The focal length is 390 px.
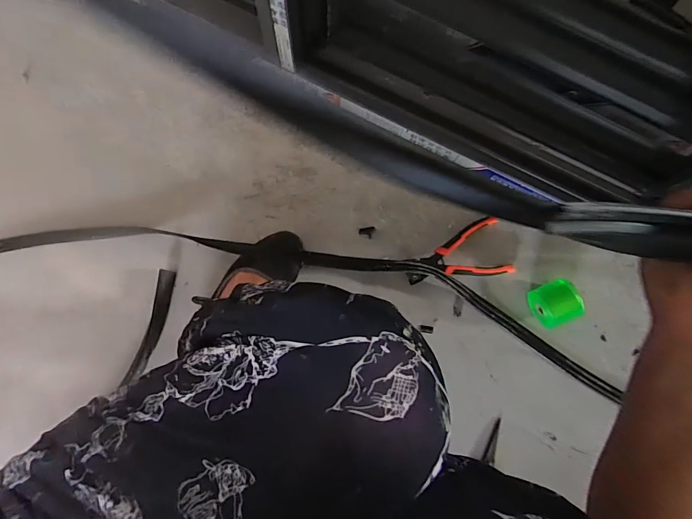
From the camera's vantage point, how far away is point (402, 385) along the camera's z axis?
0.201 meters

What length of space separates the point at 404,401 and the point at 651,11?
0.823 m

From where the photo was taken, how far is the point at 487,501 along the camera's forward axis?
265 millimetres

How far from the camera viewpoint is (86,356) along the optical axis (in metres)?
0.641

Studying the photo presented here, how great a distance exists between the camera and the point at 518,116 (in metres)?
0.630

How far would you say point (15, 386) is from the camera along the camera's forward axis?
64.6 cm

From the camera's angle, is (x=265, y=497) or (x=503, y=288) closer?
(x=265, y=497)

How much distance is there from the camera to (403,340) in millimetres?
219

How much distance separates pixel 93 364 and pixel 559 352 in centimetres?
74.0

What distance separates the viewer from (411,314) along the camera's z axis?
24.92 inches

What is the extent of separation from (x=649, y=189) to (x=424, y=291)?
0.342 meters

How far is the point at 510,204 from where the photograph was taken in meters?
0.235

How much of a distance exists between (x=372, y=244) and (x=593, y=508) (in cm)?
42.3

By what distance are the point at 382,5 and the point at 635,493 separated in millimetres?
689

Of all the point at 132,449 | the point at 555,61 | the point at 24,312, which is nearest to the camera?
the point at 132,449

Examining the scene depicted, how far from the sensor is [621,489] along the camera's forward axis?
1.052 ft

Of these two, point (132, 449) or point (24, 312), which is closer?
point (132, 449)

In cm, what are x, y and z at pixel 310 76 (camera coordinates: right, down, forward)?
(-5.7, -29.5, 63.5)

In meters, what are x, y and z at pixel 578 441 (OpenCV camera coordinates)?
(0.357, 0.280, 0.606)

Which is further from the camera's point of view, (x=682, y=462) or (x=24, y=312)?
(x=24, y=312)

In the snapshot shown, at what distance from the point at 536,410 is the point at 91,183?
0.813 metres

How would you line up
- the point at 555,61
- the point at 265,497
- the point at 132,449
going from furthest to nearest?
the point at 555,61 → the point at 132,449 → the point at 265,497

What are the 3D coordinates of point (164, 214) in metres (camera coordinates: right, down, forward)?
(-0.298, -0.074, 0.649)
